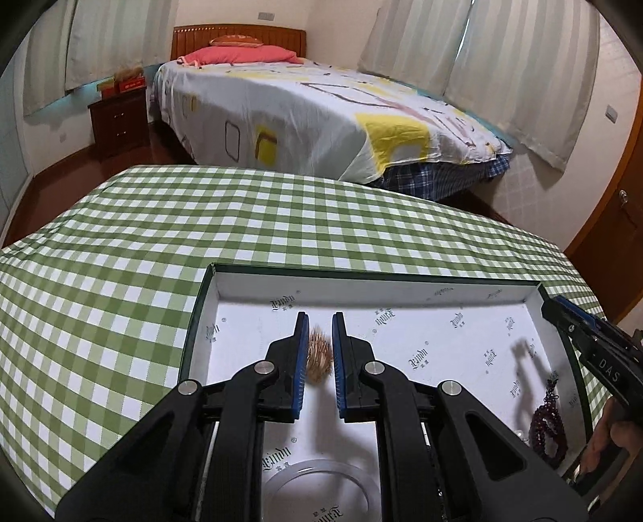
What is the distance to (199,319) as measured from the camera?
0.412 feet

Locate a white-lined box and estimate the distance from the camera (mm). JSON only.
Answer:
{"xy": [209, 304], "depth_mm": 144}

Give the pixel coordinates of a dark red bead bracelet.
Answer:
[546, 425]

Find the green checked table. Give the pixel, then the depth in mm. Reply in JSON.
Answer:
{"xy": [120, 249], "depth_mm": 179}

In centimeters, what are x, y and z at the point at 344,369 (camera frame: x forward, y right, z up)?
(7.6, 0.7, -3.7)

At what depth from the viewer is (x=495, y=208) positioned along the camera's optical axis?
1.359 meters

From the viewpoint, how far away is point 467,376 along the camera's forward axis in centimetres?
15.4

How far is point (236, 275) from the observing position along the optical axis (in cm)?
15.3

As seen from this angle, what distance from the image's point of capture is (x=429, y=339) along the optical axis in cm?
17.3

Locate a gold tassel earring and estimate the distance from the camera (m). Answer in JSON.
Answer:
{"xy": [319, 355], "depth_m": 0.145}

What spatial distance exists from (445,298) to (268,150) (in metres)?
0.458

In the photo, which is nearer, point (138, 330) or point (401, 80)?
point (138, 330)

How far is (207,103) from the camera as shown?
2.080 ft

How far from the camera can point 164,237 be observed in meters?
0.210

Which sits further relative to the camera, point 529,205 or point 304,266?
point 529,205

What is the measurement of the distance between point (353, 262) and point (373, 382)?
162 millimetres

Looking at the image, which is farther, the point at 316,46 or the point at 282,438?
the point at 316,46

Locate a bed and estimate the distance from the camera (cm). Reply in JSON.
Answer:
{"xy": [321, 108], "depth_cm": 35.7}

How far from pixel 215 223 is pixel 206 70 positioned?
1015mm

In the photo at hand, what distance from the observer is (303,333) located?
0.101 m

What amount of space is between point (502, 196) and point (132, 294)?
1.812 metres

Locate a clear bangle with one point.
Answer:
[317, 494]

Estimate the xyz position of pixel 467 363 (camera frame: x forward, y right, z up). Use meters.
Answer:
(0.162, 0.116, -0.084)
